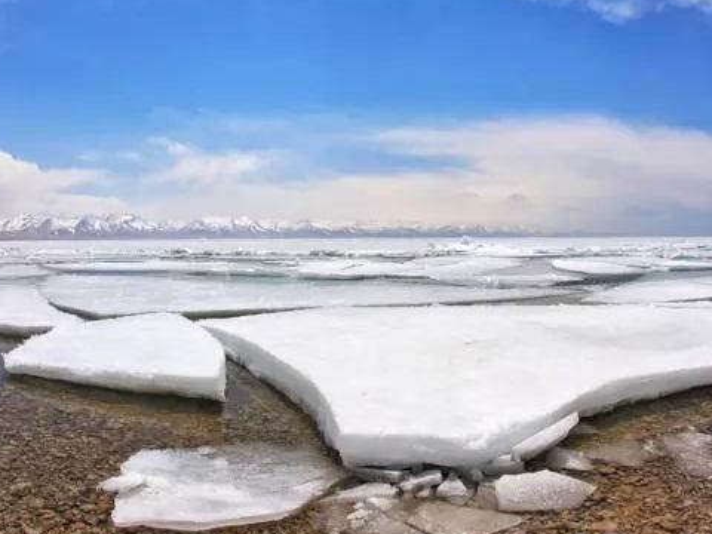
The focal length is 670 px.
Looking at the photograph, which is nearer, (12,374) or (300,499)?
(300,499)

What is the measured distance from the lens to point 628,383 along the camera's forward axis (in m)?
5.88

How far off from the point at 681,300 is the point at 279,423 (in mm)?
8915

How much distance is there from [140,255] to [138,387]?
29.7 meters

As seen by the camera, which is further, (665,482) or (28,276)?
(28,276)

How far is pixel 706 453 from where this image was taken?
4809 mm

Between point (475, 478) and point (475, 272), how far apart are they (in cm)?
1707

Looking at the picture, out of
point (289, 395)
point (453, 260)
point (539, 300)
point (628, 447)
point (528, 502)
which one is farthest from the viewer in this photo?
point (453, 260)

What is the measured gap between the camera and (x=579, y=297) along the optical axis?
13374mm

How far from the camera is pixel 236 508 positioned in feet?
12.5

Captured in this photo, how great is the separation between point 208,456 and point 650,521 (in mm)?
2853

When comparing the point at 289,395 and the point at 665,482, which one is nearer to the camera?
the point at 665,482

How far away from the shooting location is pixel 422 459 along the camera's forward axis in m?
4.22

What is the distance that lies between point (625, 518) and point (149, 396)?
172 inches

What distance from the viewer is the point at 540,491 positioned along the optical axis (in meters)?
3.98

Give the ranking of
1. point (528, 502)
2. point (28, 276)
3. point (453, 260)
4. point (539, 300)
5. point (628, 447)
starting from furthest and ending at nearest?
point (453, 260) > point (28, 276) > point (539, 300) > point (628, 447) > point (528, 502)

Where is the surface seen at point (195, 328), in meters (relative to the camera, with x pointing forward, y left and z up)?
(8.11, 1.96, -0.75)

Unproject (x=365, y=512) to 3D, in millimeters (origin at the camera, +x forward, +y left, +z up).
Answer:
(3726, -53, -1367)

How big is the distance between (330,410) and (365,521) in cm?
124

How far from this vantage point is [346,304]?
11.6 m

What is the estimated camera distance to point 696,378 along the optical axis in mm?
6464

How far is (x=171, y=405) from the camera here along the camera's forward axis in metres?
6.12

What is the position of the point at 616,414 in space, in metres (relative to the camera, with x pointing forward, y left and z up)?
(5.75, -2.23, -1.26)
